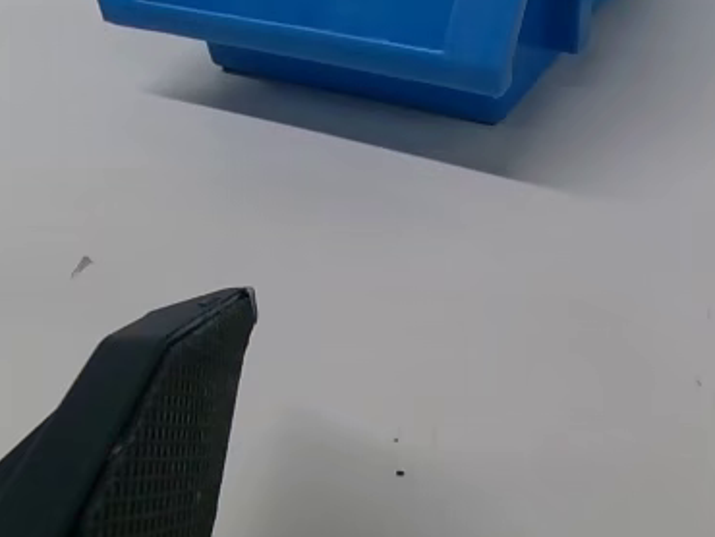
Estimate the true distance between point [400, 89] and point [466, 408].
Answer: Around 104 millimeters.
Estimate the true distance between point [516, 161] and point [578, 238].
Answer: Around 33 millimeters.
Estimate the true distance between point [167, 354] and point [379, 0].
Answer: Around 130 millimeters.
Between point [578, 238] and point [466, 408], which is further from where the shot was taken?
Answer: Point [578, 238].
